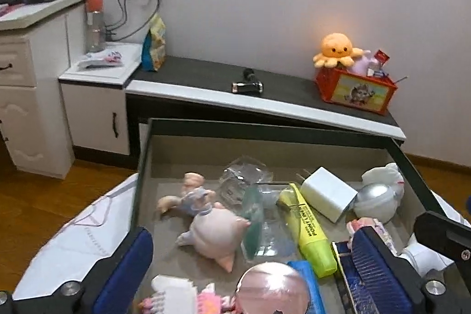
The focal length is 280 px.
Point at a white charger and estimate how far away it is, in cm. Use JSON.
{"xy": [326, 193], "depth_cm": 26.5}
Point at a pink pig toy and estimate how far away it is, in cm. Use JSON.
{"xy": [216, 232], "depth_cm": 19.5}
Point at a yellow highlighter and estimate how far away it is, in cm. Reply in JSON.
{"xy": [306, 230], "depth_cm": 23.7}
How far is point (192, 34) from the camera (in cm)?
119.7
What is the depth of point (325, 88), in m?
1.185
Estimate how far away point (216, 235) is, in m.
0.194
